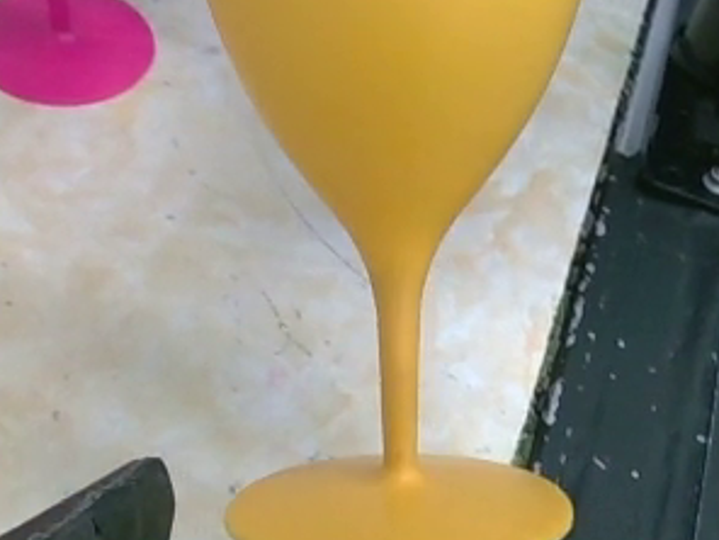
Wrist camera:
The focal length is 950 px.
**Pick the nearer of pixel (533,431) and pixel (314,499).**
pixel (314,499)

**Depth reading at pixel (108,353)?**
33.7 cm

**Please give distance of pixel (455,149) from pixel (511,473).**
7.0 cm

